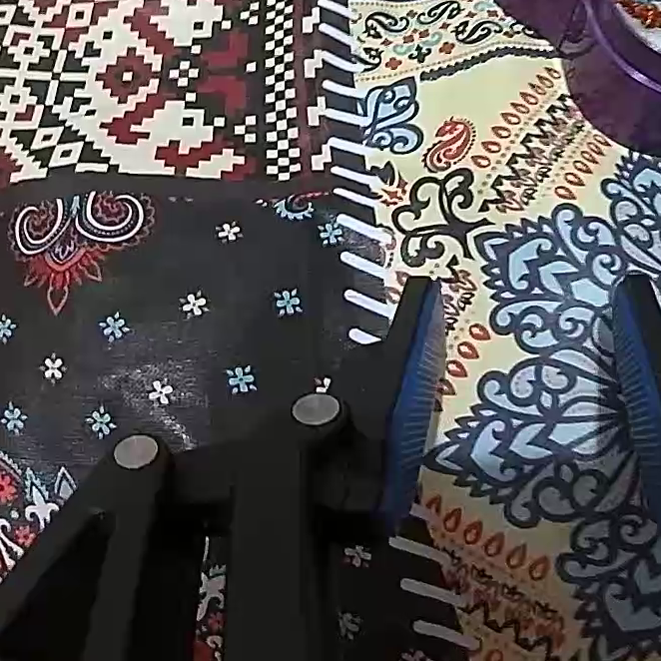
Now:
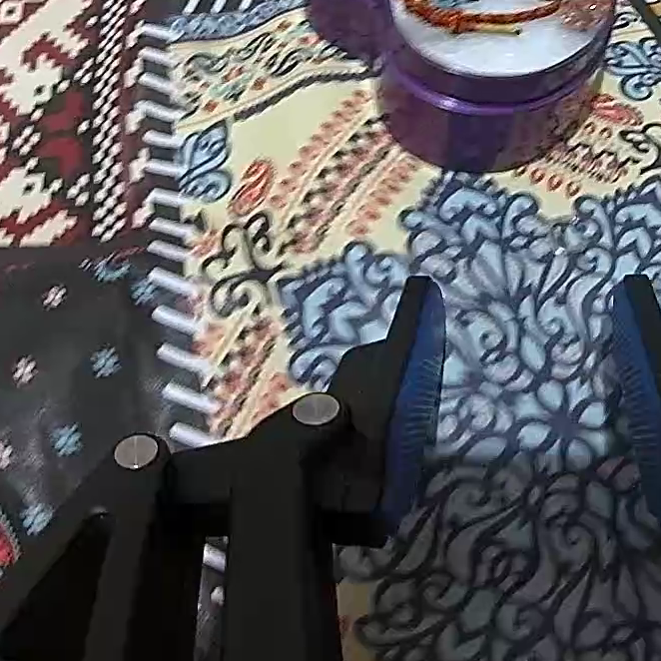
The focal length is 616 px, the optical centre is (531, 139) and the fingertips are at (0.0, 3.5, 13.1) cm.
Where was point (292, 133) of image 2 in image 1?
[490, 98]
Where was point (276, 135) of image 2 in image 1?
[470, 98]
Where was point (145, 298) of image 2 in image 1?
[334, 240]
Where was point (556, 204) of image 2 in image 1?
out of view
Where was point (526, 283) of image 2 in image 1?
out of view
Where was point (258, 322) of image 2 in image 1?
[454, 273]
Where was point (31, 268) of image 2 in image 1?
[198, 200]
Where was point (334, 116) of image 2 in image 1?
[531, 87]
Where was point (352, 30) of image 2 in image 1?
[543, 11]
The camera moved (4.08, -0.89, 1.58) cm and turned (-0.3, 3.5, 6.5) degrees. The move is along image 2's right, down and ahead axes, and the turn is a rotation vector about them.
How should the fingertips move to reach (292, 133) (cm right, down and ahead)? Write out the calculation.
Same point in image 1: (490, 98)
Lens distortion: too large to triangulate
Depth ~ 15.8 cm
Right of the camera ~ -6.5 cm
Down from the camera ~ -0.2 cm
Offset = (right, down, depth) - fingertips = (-6.5, -0.2, 15.8) - (0.0, 3.5, 13.1) = (-6.5, -3.7, 2.7) cm
Between the fingers? no
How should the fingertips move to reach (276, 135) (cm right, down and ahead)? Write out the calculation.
Same point in image 1: (470, 98)
Lens distortion: too large to triangulate
Depth ~ 15.8 cm
Right of the camera ~ -7.0 cm
Down from the camera ~ -0.1 cm
Offset = (right, down, depth) - fingertips = (-7.0, -0.1, 15.8) - (0.0, 3.5, 13.1) = (-7.0, -3.6, 2.7) cm
Between the fingers? no
